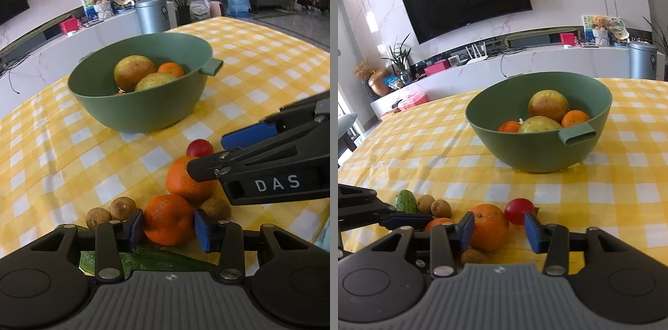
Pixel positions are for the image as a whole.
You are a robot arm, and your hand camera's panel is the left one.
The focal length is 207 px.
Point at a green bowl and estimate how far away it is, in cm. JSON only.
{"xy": [142, 112], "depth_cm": 21.3}
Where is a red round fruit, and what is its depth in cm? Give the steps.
Pixel: (199, 148)
Edges: (187, 148), (213, 148)
Apparent span = 213 - 187 = 26 px
Real span ~ 2.8 cm
Depth = focal length * real span / apparent span = 207 * 2.8 / 26 = 22.3 cm
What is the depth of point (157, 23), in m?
1.35
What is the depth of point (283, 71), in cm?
32.8
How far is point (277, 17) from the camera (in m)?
1.98
